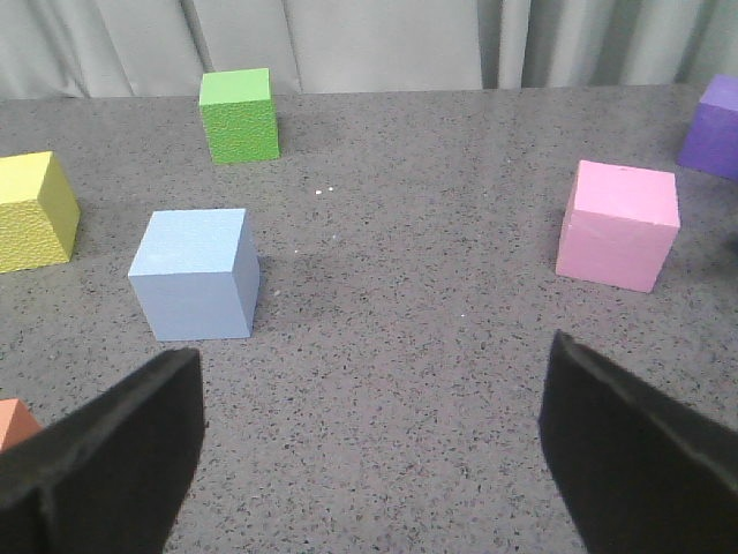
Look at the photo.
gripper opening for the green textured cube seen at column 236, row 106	2.4 in.
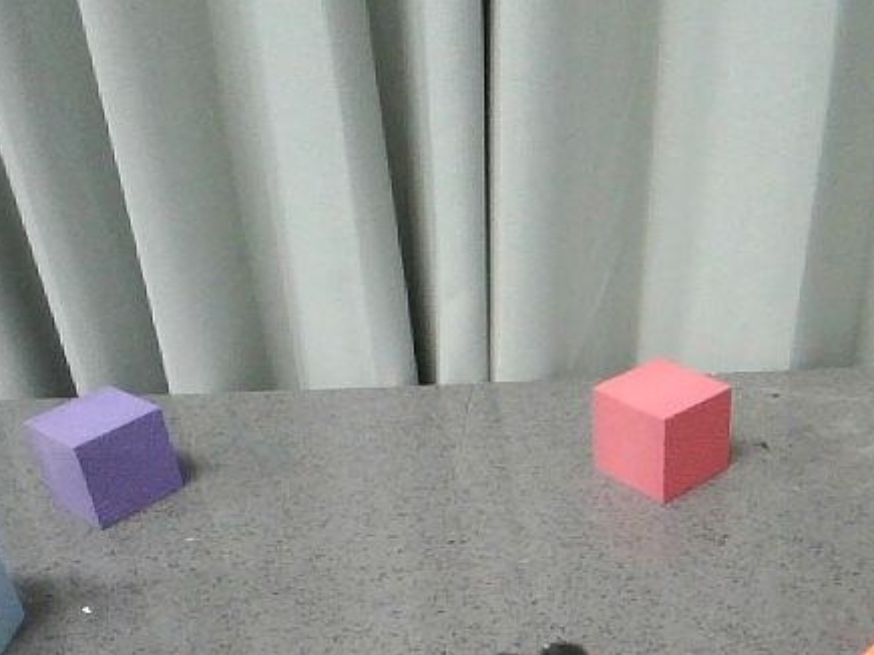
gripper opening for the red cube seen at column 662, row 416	3.2 in.
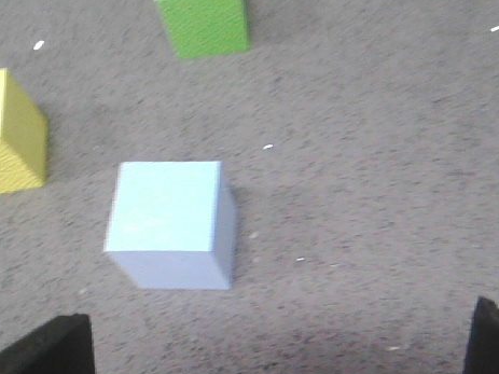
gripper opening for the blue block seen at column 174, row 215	3.2 in.
